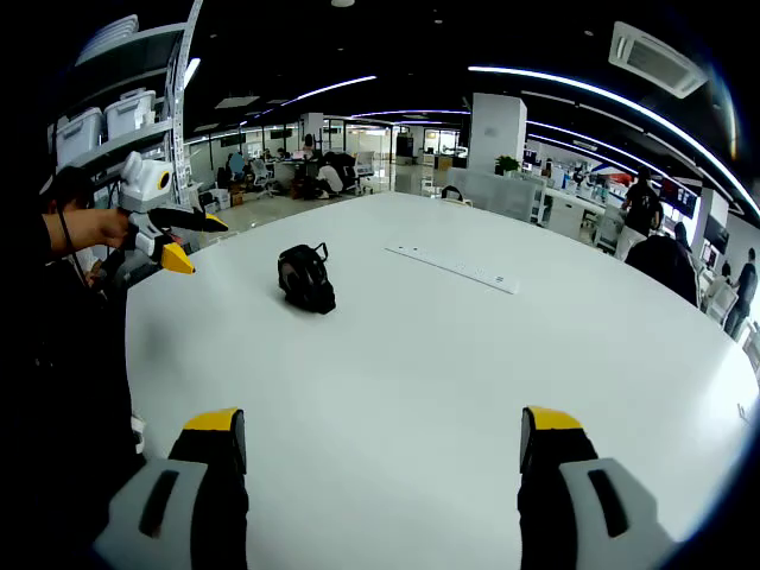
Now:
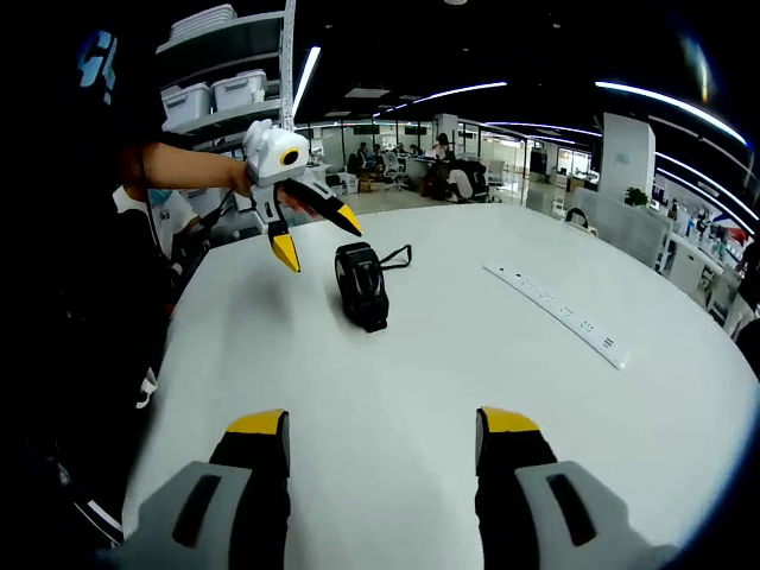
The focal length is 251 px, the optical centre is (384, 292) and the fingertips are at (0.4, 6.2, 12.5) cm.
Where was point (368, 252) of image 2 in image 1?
[310, 251]
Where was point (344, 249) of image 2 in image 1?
[291, 253]
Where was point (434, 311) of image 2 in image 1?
[364, 288]
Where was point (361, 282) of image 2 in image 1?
[312, 274]
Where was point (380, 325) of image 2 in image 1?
[331, 306]
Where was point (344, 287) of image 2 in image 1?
[296, 283]
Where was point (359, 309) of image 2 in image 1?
[311, 297]
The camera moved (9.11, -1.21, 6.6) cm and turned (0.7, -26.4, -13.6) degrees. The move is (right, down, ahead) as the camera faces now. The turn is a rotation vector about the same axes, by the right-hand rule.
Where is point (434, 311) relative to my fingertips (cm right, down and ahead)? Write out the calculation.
In image 1: (364, 288)
Lens distortion: small
Without the rotation = (364, 288) rotated by (-0.7, 26.4, 13.6) degrees = (485, 301)
Parallax in x = 485 − 434 = 51 px
Pixels from centre = 485 − 384 = 101 px
Depth = (focal length × move right − pixels from centre × move ahead) / parallax = (251 × 9.11 − 101 × 6.6) / 51 = (2286.61 − 666.6) / 51 = 1620.01 / 51 = 31.8 cm
Right of the camera = (x − centre x) × depth / focal length = (434 − 384) × 31.8 / 251 = 6.3 cm
Down from the camera = (y − centre y) × depth / focal length = (311 − 292) × 31.8 / 251 = 2.4 cm
Offset = (right, down, depth) − fingertips = (6.3, 2.4, 31.8) − (0.4, 6.2, 12.5) = (5.9, -3.8, 19.3) cm
Would closing now pinch that exact spot? no
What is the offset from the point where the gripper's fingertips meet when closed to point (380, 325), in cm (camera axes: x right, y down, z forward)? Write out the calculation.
In image 1: (331, 306)
Lens distortion: small
Without the rotation = (331, 306) rotated by (-0.7, 26.4, 13.6) degrees = (445, 310)
Parallax in x = 445 − 380 = 65 px
Pixels from centre = 445 − 384 = 61 px
Depth = (focal length × move right − pixels from centre × move ahead) / parallax = (251 × 9.11 − 61 × 6.6) / 65 = (2286.61 − 402.6) / 65 = 1884.01 / 65 = 29.0 cm
Right of the camera = (x − centre x) × depth / focal length = (380 − 384) × 29.0 / 251 = -0.5 cm
Down from the camera = (y − centre y) × depth / focal length = (325 − 292) × 29.0 / 251 = 3.8 cm
Offset = (right, down, depth) − fingertips = (-0.5, 3.8, 29.0) − (0.4, 6.2, 12.5) = (-0.9, -2.4, 16.5) cm
Would closing now pinch that exact spot? no
